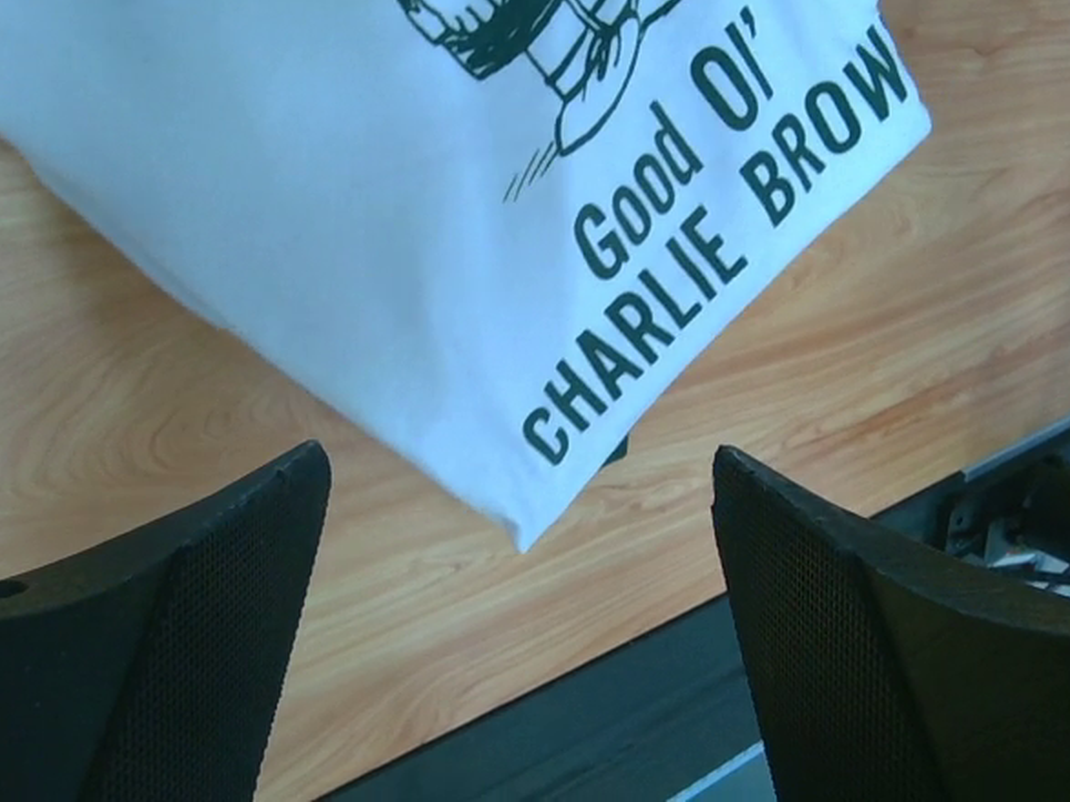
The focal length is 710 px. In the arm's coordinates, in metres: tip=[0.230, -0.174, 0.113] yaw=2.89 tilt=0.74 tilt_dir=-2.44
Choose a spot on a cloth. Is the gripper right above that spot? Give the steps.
Cloth: at (483, 246)
Where the gripper would land: (410, 383)
Error right in the picture ≈ 0.023 m
Error up in the picture ≈ 0.038 m
Picture right, in the arm's axes = (cos(yaw), sin(yaw)) = (cos(2.89), sin(2.89)) = (-0.969, 0.249)
Picture up, in the arm's axes = (-sin(yaw), cos(yaw)) = (-0.249, -0.969)
Move = error right * picture right + error up * picture up = 0.023 * (-0.969, 0.249) + 0.038 * (-0.249, -0.969) = (-0.032, -0.031) m
New position = tip + move = (0.230, -0.174) + (-0.032, -0.031) = (0.198, -0.205) m
Distance to move = sqrt((-0.032)^2 + (-0.031)^2) = 0.045 m
Lined up (within 0.02 m)? 0.045 >= 0.02, so no
